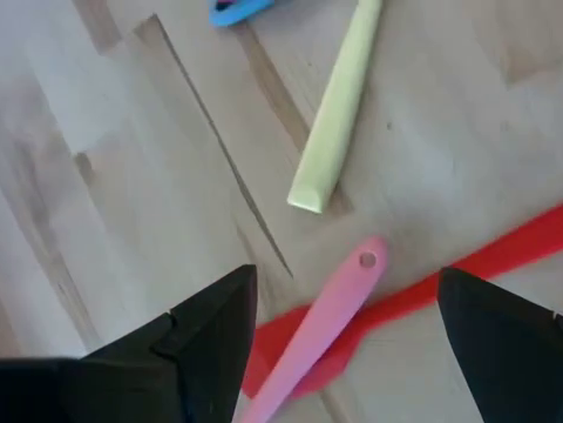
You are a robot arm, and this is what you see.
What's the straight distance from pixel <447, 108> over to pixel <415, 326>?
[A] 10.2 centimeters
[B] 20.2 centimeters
A
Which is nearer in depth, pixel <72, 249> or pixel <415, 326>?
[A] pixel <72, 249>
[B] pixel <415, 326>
B
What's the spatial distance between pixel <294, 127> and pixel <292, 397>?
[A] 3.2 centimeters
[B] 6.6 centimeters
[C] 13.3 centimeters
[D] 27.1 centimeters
C
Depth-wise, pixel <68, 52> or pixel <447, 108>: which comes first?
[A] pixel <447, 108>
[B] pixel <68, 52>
A
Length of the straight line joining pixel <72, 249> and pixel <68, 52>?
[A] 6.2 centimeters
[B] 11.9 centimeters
B
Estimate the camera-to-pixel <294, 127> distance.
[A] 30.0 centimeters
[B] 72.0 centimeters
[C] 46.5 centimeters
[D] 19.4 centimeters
D
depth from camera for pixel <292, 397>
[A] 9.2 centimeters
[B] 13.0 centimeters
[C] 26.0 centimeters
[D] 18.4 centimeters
D
